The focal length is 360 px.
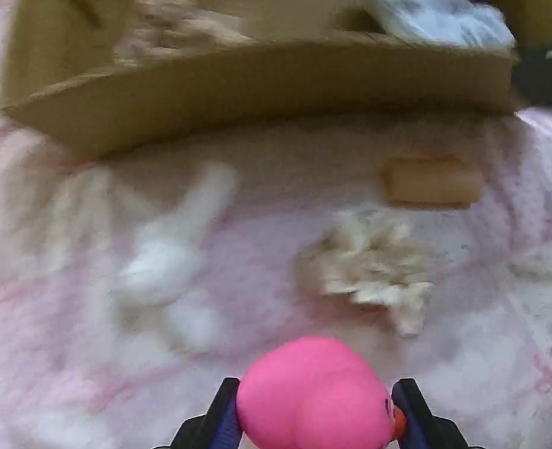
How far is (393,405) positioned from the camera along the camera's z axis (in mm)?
91

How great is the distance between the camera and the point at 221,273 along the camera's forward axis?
16.5cm

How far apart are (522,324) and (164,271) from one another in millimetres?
169

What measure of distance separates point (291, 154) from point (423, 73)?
0.079 meters

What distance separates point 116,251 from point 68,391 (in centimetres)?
7.2

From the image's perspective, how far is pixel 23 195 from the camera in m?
0.171

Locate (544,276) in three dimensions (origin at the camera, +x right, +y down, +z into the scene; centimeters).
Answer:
(14.5, 2.2, 15.7)

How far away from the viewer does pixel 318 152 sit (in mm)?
190

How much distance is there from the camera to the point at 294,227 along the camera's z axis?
173 mm

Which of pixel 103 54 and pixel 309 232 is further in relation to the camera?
pixel 103 54

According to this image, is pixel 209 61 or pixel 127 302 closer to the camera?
pixel 209 61

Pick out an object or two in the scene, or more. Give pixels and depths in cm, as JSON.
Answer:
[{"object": "bed", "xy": [27, 350], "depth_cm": 14.8}, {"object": "pink duck", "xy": [317, 406], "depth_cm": 8.3}]

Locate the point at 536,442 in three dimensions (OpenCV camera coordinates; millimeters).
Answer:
(117, 94, 110)

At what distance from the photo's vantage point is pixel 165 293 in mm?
143

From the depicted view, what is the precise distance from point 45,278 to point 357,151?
0.177 m

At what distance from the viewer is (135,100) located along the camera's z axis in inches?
5.21

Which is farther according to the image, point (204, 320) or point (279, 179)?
point (279, 179)

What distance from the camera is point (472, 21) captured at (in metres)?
0.168
